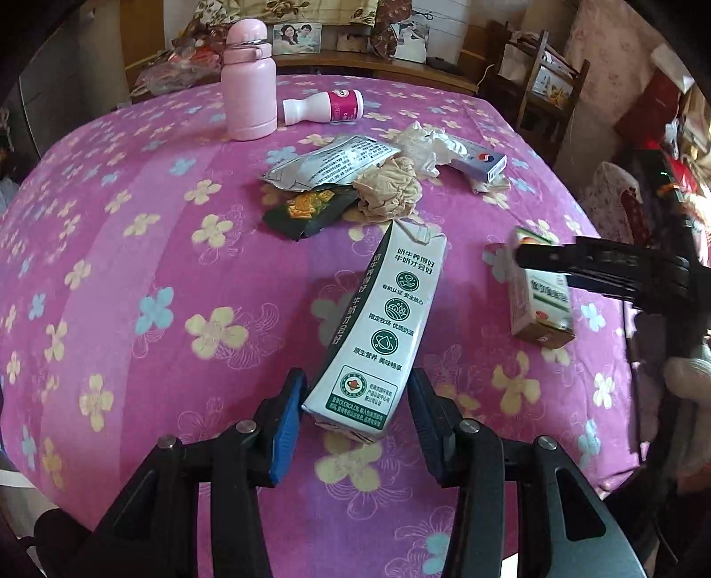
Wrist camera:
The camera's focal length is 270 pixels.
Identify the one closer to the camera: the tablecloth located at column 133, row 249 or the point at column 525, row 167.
the tablecloth located at column 133, row 249
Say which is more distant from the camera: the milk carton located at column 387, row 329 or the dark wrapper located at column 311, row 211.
the dark wrapper
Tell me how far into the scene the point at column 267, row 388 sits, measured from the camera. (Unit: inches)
5.7 inches
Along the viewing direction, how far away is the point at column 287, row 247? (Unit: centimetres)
19.8 centimetres
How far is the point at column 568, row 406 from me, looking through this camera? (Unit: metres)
0.155 metres
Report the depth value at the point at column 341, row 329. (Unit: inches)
4.8 inches
